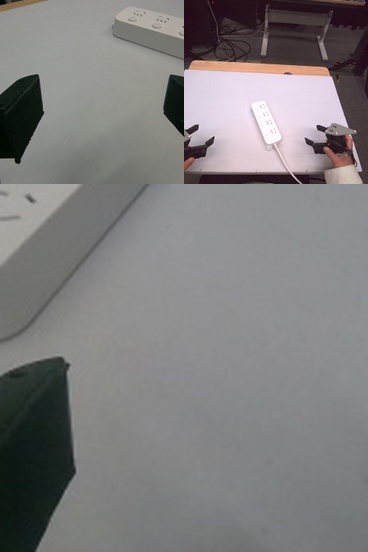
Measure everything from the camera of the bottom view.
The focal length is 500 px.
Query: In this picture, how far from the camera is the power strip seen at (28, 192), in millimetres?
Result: approx. 201mm
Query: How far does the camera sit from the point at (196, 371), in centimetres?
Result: approx. 18.2cm
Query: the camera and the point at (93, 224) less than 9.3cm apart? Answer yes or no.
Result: no
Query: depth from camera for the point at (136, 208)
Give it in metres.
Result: approx. 0.246m
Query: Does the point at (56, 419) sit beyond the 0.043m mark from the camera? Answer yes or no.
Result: yes
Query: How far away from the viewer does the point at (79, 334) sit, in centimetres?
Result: approx. 19.5cm
